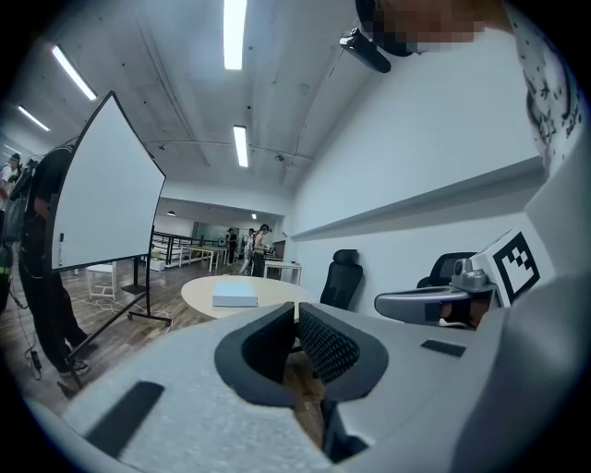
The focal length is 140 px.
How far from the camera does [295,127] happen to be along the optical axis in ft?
7.149

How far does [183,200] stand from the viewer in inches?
140.46

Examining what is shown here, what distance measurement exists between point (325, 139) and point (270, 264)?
2.639m

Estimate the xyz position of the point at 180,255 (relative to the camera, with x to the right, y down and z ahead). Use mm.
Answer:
(-3596, 685, 3744)

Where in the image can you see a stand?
(101, 200)

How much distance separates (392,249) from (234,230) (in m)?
5.649

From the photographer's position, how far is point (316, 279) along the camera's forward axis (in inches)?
86.12

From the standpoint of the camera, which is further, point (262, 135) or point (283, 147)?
point (283, 147)

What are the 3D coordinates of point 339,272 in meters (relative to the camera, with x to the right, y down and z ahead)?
(0.481, 0.407, 1.390)

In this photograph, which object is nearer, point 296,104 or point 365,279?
point 365,279

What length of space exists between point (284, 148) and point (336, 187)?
1.877m

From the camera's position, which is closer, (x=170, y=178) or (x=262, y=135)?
(x=262, y=135)

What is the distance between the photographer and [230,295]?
0.679m

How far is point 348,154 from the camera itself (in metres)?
1.444

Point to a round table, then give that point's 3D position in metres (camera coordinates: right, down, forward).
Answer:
[208,288], at (-0.599, 0.387, 0.864)

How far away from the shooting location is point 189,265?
4178 millimetres

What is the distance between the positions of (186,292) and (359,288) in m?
1.399

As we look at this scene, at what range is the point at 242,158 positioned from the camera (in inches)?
100.26

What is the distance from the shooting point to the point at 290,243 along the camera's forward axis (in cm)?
406.0
